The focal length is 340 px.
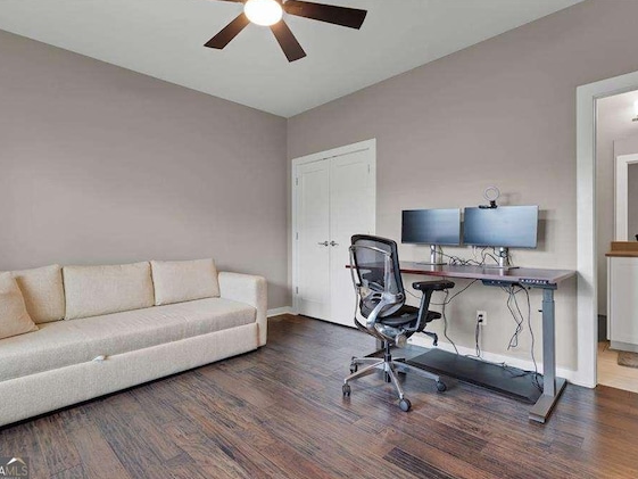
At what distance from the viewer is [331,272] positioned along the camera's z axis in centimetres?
428

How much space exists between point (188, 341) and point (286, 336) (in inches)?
48.9

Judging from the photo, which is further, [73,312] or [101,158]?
[101,158]

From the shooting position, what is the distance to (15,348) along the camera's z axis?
6.69 feet

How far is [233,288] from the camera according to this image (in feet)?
11.4

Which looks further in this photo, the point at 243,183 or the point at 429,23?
the point at 243,183

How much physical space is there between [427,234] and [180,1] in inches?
107

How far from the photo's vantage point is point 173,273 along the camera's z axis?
336 cm

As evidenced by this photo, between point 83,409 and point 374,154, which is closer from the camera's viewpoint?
point 83,409

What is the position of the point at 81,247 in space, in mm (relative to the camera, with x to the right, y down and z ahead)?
(-2208, 73, 3129)

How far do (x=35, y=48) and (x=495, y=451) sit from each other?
4.45 meters

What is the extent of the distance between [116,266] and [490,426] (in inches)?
126

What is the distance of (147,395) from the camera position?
7.87 feet

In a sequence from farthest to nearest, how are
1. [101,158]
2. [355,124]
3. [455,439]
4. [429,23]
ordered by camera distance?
1. [355,124]
2. [101,158]
3. [429,23]
4. [455,439]

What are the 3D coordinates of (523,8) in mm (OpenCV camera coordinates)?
(1527, -1722, 2488)

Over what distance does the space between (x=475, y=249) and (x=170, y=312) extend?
2740 millimetres

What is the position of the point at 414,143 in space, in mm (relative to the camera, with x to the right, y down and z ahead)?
(979, -979, 3424)

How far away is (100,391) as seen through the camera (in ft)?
7.52

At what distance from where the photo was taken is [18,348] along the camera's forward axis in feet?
6.71

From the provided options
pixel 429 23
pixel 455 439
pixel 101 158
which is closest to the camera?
pixel 455 439

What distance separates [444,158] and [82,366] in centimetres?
335

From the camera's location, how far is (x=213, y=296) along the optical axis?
357cm

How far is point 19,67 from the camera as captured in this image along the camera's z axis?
9.22ft
